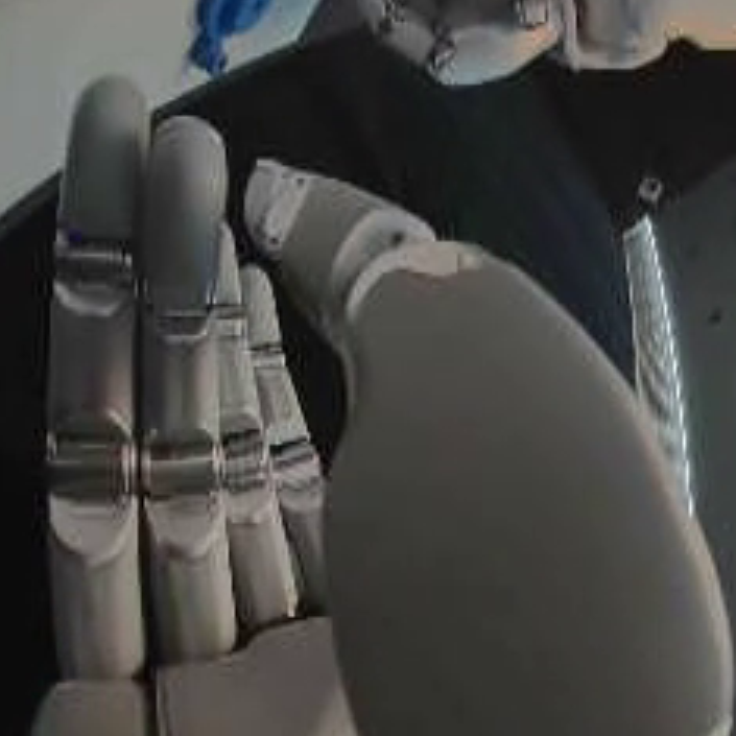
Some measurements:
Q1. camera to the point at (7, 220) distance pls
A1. ~6.9 inches

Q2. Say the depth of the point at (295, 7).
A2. ~12.1 inches

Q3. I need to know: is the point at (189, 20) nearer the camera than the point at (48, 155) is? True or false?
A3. false

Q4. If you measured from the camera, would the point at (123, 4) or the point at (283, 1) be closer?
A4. the point at (123, 4)

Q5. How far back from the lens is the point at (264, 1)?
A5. ~8.7 inches

